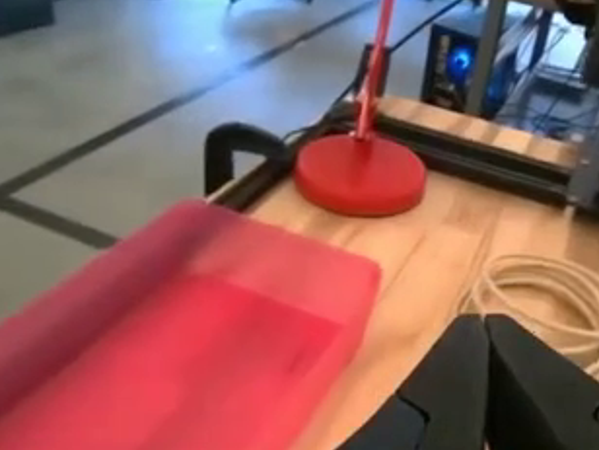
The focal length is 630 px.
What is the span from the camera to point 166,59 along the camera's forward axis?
11.168ft

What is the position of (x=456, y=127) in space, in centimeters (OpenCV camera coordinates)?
(22.0, -13.7, 86.3)

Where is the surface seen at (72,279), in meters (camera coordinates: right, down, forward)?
(-0.154, 0.039, 0.479)

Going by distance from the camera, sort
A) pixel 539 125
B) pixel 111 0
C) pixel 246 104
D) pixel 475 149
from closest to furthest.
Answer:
pixel 475 149
pixel 539 125
pixel 246 104
pixel 111 0

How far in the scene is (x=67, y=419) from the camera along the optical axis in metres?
0.449

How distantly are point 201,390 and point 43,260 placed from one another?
1.661m

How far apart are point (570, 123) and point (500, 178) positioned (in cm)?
204.6

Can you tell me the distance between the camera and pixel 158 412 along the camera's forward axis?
1.489 feet

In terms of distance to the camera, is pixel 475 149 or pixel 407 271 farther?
pixel 475 149

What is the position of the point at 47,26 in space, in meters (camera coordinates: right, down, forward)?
(-1.303, -1.053, 3.691)

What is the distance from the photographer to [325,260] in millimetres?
513

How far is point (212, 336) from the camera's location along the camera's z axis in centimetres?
51.5

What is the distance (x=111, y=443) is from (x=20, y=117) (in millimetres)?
2575

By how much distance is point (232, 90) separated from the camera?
3.127m

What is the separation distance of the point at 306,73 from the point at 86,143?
4.078 feet

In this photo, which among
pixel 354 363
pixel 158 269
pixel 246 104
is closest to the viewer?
pixel 354 363

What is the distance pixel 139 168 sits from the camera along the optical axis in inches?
97.41

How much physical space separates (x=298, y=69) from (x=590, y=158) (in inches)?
109.86

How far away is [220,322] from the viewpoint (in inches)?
20.82

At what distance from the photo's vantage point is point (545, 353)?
8.3 centimetres

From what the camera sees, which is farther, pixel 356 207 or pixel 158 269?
pixel 356 207

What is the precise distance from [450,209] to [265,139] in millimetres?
218

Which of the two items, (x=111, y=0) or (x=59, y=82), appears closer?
(x=59, y=82)
